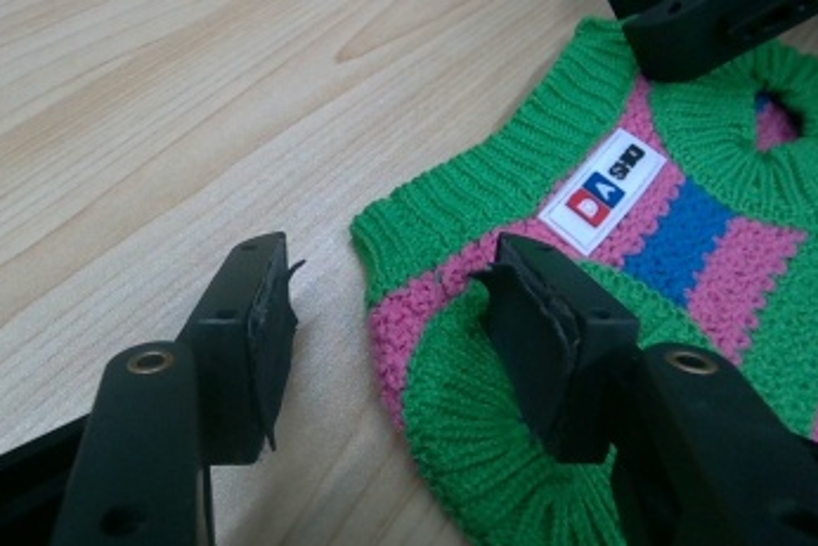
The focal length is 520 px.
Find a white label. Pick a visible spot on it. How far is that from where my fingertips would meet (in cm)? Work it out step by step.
Where the fingertips would meet: pixel (398, 317), depth ~ 11.4 cm
White label: pixel (596, 197), depth ~ 11.0 cm
Ahead = object depth - fingertip depth = 11.0 - 11.4 = -0.4 cm
Right of the fingertips ~ 4.3 cm
Down from the fingertips ~ -2.6 cm
Total distance = sqrt(ahead**2 + right**2 + down**2) = sqrt((-0.4)**2 + 4.3**2 + (-2.6)**2) = 5.0 cm
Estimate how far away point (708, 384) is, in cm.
6.3
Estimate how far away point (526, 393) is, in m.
0.083
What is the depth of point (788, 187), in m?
0.119
